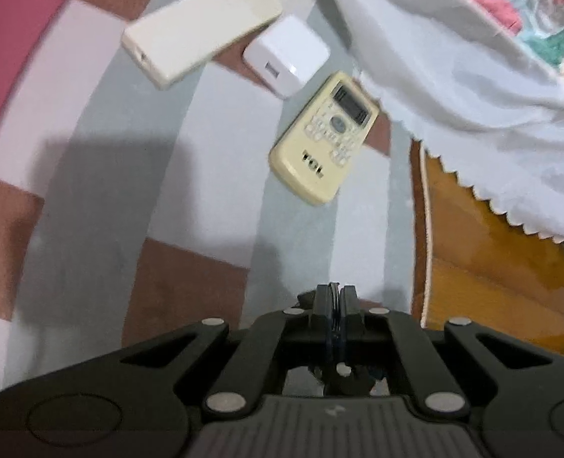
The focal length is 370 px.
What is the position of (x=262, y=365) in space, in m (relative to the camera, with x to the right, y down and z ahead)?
(-0.005, 0.028, 0.074)

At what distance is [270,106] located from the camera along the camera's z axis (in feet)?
0.887

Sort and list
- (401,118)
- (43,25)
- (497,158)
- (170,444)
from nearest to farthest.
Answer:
(170,444) → (43,25) → (401,118) → (497,158)

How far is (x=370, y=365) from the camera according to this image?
3.76 inches

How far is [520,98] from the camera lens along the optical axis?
334 millimetres

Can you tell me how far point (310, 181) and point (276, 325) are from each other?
17.4 cm

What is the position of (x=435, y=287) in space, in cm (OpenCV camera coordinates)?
(14.8, 5.8, 34.0)

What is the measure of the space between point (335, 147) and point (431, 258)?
0.502 ft

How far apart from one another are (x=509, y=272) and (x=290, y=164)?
14.74 inches

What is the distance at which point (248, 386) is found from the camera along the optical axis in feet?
0.218

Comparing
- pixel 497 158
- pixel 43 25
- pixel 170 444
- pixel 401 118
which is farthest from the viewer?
pixel 497 158

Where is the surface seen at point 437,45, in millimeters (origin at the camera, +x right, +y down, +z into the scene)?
(157, -191, 331)

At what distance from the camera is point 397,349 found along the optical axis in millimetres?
78

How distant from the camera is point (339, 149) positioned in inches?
10.94

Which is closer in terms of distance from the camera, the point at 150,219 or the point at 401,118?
the point at 150,219

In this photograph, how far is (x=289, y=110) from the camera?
0.920ft

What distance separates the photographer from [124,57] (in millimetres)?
212

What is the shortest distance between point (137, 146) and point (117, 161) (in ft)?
0.053

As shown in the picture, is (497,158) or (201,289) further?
(497,158)

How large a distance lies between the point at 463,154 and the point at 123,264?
374 millimetres

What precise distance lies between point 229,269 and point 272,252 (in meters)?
0.034

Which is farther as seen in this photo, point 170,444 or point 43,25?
point 43,25

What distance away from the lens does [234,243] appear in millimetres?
234
